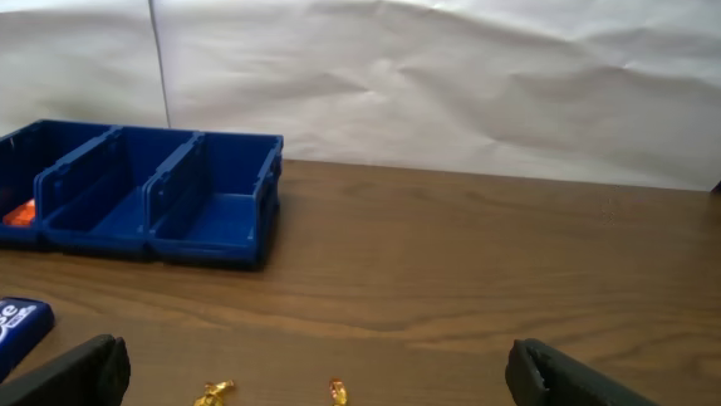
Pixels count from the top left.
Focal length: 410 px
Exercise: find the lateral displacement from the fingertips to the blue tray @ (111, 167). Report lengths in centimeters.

left: 24.0

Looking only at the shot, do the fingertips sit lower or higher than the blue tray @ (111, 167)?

lower

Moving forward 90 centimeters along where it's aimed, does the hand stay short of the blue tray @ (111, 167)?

nope

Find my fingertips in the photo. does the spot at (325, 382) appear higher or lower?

lower

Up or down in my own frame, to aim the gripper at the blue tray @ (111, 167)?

down

